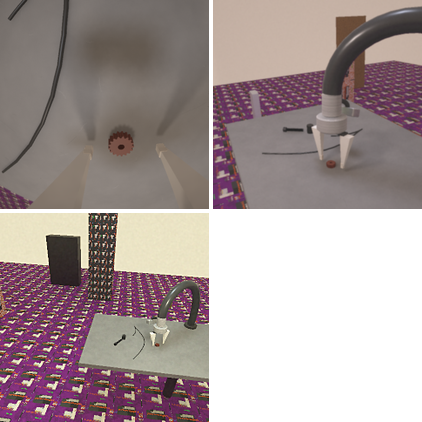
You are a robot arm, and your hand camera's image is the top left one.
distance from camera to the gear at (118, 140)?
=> Close to 0.13m.
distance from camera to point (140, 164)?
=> Close to 0.15m.
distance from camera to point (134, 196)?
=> Close to 0.18m.
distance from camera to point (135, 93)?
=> Close to 0.12m.
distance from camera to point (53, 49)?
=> Close to 0.11m.
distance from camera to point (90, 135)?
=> Close to 0.14m.
